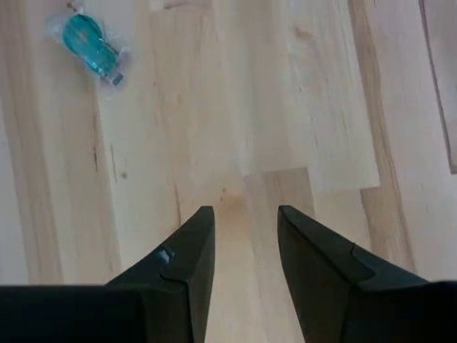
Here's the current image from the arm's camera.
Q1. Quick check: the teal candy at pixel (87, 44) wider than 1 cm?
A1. yes

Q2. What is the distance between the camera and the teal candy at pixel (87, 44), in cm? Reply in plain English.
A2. From the lens, the teal candy at pixel (87, 44) is about 20.5 cm away.

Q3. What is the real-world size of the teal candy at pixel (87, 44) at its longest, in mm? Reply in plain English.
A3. The real-world length of the teal candy at pixel (87, 44) comes to approximately 44 mm.

